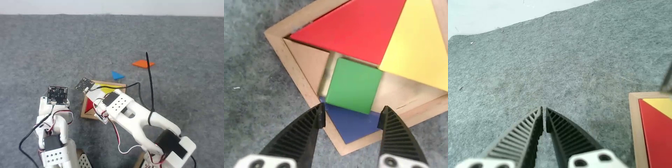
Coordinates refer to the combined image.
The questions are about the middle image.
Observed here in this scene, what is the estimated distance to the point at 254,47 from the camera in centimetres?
12.2

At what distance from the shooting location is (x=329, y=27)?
0.369ft

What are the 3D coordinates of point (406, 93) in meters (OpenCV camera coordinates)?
(0.055, 0.008, 0.130)

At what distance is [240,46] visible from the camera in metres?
0.121

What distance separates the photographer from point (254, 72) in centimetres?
12.7

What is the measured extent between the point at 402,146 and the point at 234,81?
0.132 m

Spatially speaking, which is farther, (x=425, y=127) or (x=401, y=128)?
(x=425, y=127)

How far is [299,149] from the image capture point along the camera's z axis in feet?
0.269

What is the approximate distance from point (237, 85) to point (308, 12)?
8.3cm

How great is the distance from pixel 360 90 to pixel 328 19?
0.188ft

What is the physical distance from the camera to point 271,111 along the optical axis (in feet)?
0.453

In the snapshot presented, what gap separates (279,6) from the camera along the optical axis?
0.114 metres

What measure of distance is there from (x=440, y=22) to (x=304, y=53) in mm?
100

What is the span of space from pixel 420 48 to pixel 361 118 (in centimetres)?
7.1

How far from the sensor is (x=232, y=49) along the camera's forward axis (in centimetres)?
12.2

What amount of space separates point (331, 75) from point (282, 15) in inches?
2.26

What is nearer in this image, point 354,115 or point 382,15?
point 382,15

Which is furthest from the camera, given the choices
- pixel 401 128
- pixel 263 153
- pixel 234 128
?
pixel 234 128

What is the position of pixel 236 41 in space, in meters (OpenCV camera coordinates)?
(-0.078, -0.032, 0.120)

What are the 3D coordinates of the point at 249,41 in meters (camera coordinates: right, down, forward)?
(-0.068, -0.033, 0.120)

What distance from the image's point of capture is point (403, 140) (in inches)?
3.47

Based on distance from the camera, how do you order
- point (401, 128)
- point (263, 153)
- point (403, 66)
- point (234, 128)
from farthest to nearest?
point (234, 128) > point (403, 66) > point (401, 128) > point (263, 153)

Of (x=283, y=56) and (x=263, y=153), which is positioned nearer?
(x=263, y=153)
